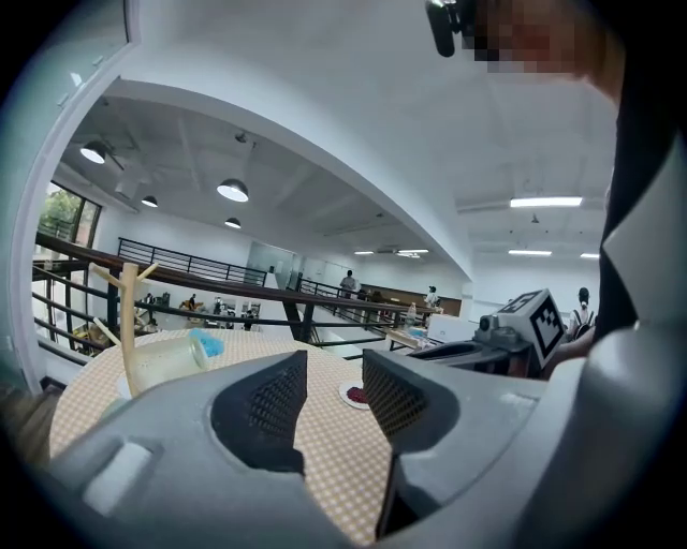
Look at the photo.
Is the spot at (365, 138) out past 1 m from the camera?
1) No
2) Yes
Answer:
2
What's the camera-distance offset of the spot at (433, 178) beyond the spot at (403, 165)?
1) 0.64 m
2) 0.44 m
Answer:
1
What is the direct line distance between the spot at (282, 186) and the spot at (305, 421)?
1) 5.12 m
2) 2.06 m
3) 3.25 m
Answer:
1
Tell me the distance from the viewpoint to the spot at (265, 141).
1) 5.87 m
2) 2.59 m
3) 3.90 m
4) 1.72 m
Answer:
2
Who's farther from the camera here, the spot at (408, 203) or the spot at (305, 421)?
1) the spot at (305, 421)
2) the spot at (408, 203)
Answer:
2
Along the viewing direction, how far away is the spot at (282, 186)?
1) 4.26 m
2) 8.69 m
Answer:
1
